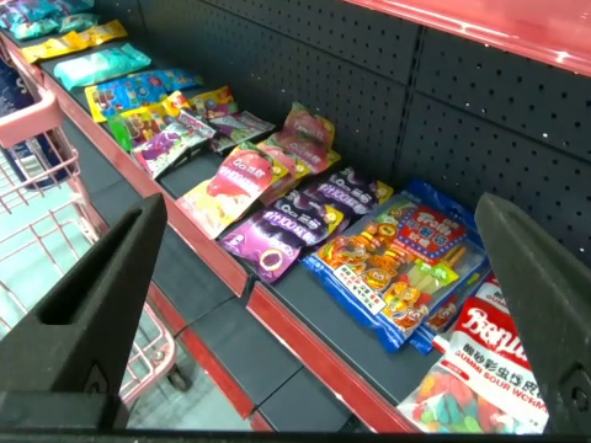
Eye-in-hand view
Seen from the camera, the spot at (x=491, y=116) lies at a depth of 51 centimeters.
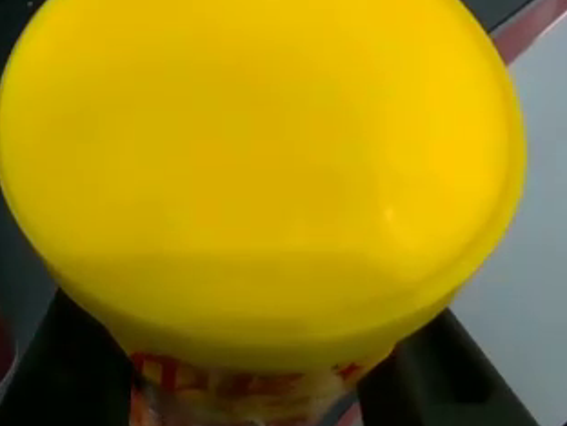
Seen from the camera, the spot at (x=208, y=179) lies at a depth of 6 centimeters.
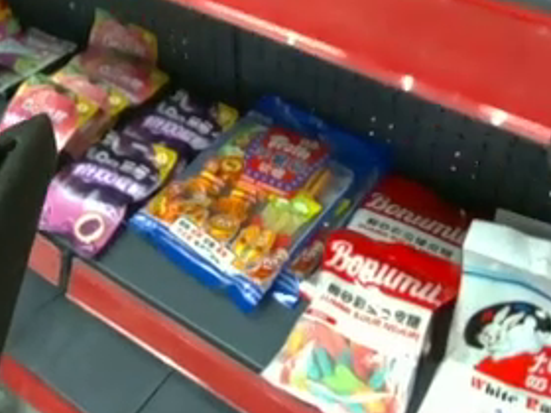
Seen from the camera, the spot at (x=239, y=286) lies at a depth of 61 centimeters.
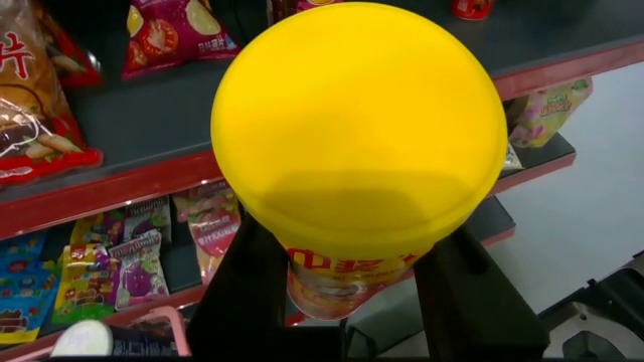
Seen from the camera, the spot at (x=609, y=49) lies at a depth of 52 centimeters.
